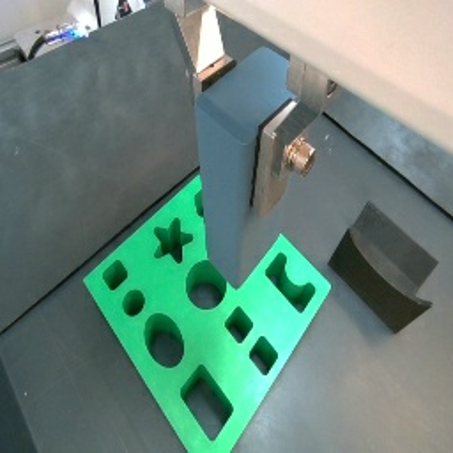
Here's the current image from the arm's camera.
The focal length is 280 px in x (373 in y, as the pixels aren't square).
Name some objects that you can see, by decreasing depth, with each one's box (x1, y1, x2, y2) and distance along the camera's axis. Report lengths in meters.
black curved block: [329, 203, 437, 333], 0.437 m
green shape sorter board: [85, 177, 329, 453], 0.325 m

